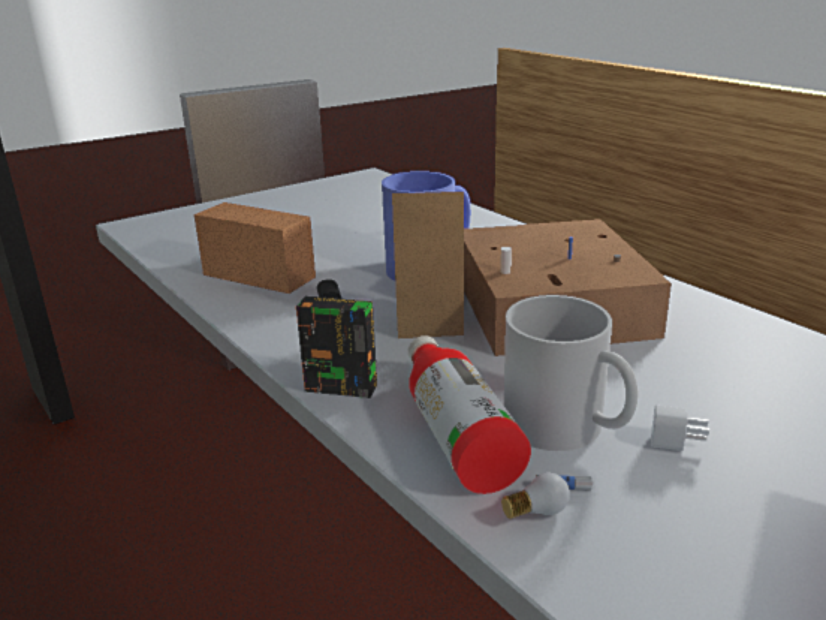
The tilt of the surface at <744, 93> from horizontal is 90°.
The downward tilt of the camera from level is 26°.
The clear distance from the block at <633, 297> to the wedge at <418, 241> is 1.8cm.
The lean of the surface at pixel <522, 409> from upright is 0°.
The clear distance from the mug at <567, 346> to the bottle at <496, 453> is 1.2cm.
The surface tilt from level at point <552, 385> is 90°.
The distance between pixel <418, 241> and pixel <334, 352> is 15.1cm.
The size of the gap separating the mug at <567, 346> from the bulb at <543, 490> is 5.7cm.
